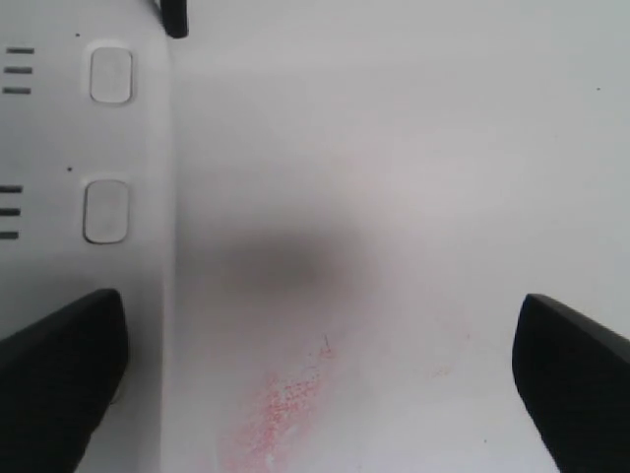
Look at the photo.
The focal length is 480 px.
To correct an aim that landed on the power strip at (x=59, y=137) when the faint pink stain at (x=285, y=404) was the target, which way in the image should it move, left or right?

right

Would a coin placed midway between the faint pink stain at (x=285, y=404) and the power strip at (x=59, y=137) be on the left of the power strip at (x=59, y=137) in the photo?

no

